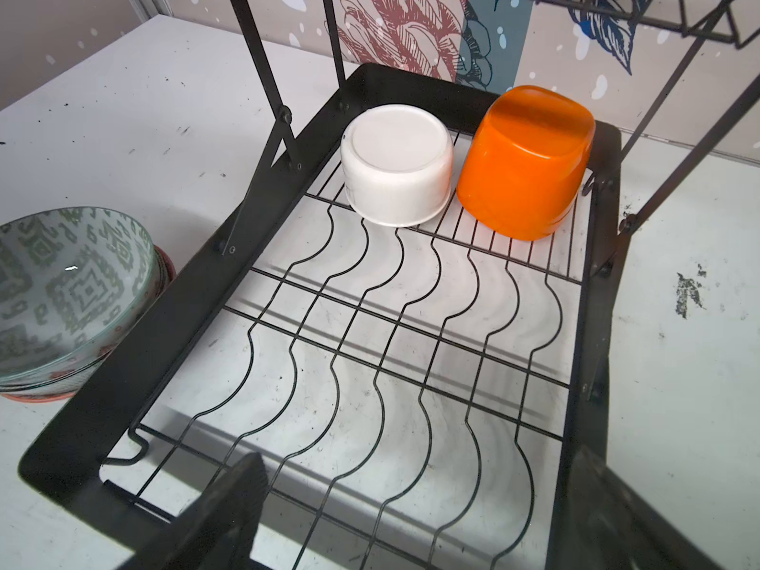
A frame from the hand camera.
planar fingertip move to the white bowl @ (x=396, y=144) (cm; use signs: + is right and up):
-2, 6
the orange bowl @ (x=523, y=170) sideways correction (cm; use signs: + is right):
9
gap fingertips the rack @ (x=319, y=290) (cm):
21
the patterned bowl @ (x=73, y=262) L/R of the jaws:
left
forward reach from fingertips to the patterned bowl @ (x=73, y=262) (cm):
16
the orange bowl @ (x=523, y=170) forward offset from fingertips along the gripper's axis (cm):
20
Up/down to aim the gripper at the orange bowl @ (x=523, y=170) (camera frame):
up
